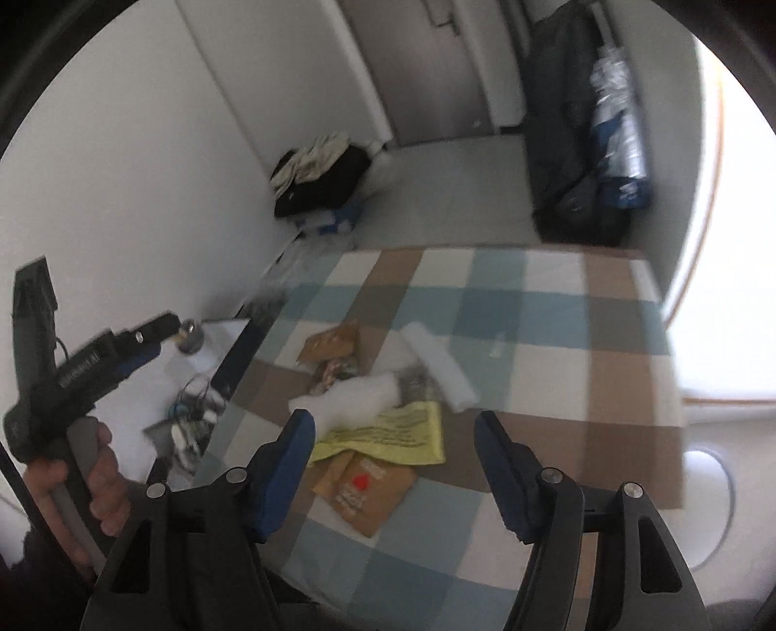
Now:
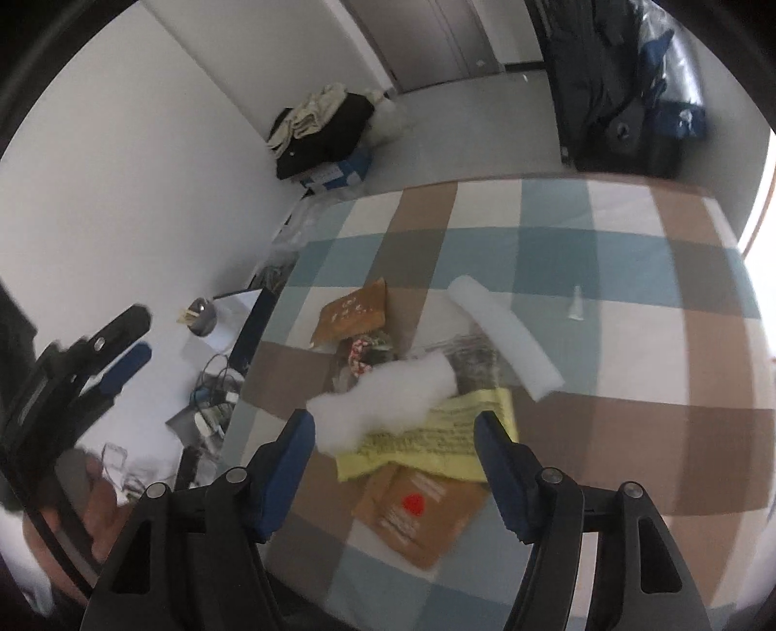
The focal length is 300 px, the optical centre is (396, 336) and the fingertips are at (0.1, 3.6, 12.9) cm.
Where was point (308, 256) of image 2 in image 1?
[299, 296]
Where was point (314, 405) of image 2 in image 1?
[301, 404]
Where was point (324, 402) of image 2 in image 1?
[304, 401]
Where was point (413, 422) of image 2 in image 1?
[367, 422]
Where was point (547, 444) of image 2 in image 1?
[462, 444]
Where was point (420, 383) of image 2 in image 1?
[375, 394]
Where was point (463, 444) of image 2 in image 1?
[401, 439]
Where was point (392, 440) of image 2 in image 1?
[349, 434]
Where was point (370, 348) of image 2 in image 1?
[341, 370]
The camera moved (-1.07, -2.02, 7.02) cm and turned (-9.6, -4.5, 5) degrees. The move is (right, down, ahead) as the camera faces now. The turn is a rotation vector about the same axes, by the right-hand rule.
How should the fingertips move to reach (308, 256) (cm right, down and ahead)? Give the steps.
Match in image 1: (299, 296)
Lens distortion: small
Corrected for the turn = (299, 296) rotated by (9.6, 4.5, -5) degrees = (316, 253)
Parallax in x = 316 − 308 = 8 px, too small to triangulate
Estimated depth ≈ 31.2 cm
Right of the camera ≈ -9.6 cm
Down from the camera ≈ -8.8 cm
From the fingertips = (right, down, depth) − fingertips = (-9.6, -8.8, 31.2) − (0.1, 3.6, 12.9) = (-9.7, -12.4, 18.3) cm
If I closed now, would that point be between the fingertips? no
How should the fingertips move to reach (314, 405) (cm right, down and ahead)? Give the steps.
Match in image 1: (301, 404)
Lens distortion: small
Corrected for the turn = (301, 404) rotated by (9.6, 4.5, -5) degrees = (332, 358)
Parallax in y = 358 − 405 = -47 px
Pixels from centre = 358 − 336 = 22 px
Depth = (focal length × move down − pixels from centre × move ahead) / parallax = (300 × (-2.02) − 22 × 7.02) / (-47) = (-606 − 154.44) / (-47) = -760.44 / (-47) = 16.2 cm
Right of the camera ≈ -4.6 cm
Down from the camera ≈ 3.9 cm
From the fingertips = (right, down, depth) − fingertips = (-4.6, 3.9, 16.2) − (0.1, 3.6, 12.9) = (-4.7, 0.3, 3.3) cm
If I closed now, would that point be between the fingertips? no
